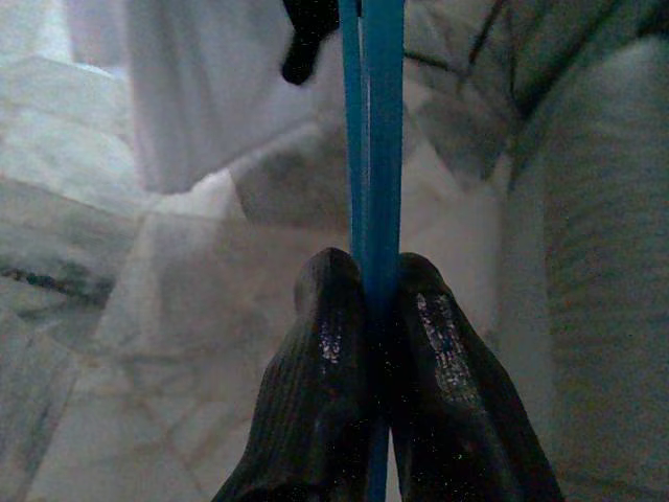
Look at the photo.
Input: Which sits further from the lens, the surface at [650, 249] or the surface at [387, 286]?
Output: The surface at [650, 249]
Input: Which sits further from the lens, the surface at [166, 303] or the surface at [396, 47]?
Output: The surface at [166, 303]
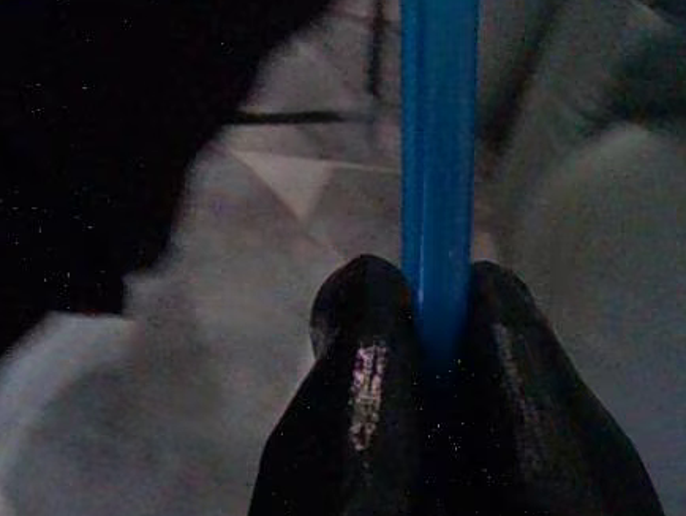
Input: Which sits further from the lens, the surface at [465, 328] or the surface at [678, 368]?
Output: The surface at [678, 368]
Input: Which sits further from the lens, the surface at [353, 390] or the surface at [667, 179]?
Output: The surface at [667, 179]
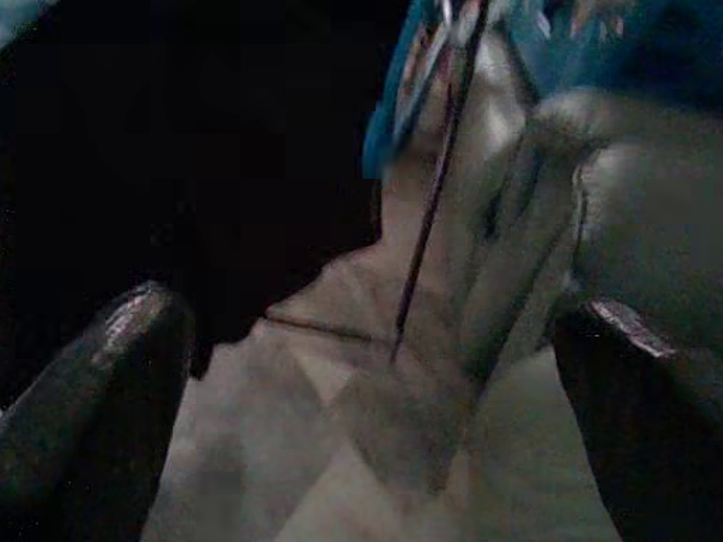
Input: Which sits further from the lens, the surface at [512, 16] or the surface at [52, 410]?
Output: The surface at [512, 16]
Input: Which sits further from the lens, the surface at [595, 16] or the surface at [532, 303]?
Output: The surface at [595, 16]
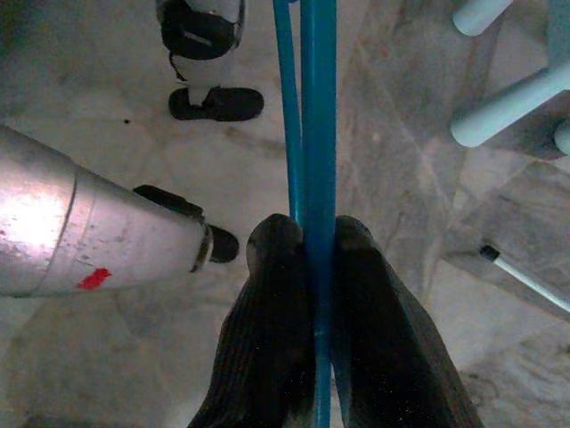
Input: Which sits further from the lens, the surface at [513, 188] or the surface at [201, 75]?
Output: The surface at [513, 188]
